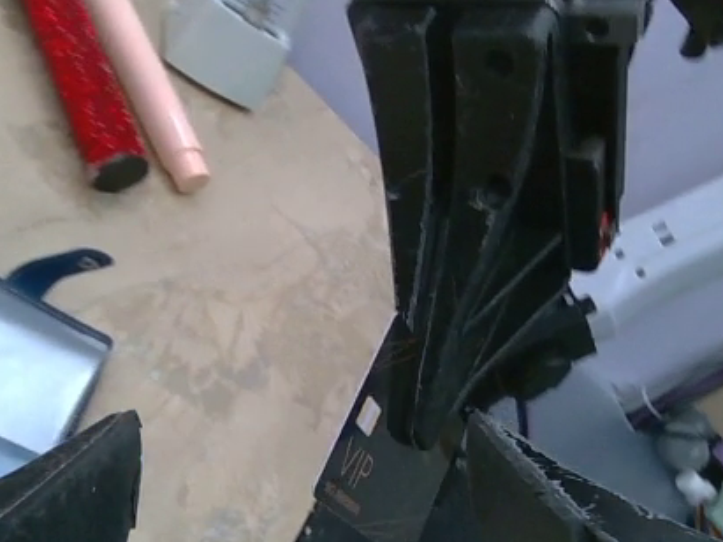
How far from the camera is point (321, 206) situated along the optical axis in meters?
0.624

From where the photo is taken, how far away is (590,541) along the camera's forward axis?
8.0cm

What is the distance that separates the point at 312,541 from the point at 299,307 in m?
0.183

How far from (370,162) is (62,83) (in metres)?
0.360

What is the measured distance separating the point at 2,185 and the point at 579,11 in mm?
341

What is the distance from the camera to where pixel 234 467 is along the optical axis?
386 mm

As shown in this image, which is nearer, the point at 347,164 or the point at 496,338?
the point at 496,338

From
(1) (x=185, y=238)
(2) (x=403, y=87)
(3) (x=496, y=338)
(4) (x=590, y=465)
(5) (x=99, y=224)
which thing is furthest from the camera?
(4) (x=590, y=465)

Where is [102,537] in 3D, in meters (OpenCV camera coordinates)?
(-0.046, 0.048, 0.118)

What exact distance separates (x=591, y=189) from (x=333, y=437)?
0.983ft

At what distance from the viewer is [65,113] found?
466 mm

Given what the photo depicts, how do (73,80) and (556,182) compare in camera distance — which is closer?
(556,182)

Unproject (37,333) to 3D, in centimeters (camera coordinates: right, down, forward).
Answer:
(-15.3, 2.9, 31.6)

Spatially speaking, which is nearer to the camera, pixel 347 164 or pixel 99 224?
pixel 99 224

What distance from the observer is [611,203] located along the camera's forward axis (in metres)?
0.218

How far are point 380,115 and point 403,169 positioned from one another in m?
0.016

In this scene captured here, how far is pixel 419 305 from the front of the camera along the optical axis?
0.200 meters

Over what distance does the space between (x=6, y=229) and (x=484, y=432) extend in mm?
335

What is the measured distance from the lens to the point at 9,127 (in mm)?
425

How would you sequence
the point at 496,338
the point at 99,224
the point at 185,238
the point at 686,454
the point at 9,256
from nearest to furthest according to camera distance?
the point at 496,338, the point at 9,256, the point at 99,224, the point at 185,238, the point at 686,454

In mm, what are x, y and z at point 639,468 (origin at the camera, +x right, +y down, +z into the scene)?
(299, 213, 732)

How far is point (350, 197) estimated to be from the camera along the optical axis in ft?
2.200

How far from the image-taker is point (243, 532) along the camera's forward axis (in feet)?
1.198
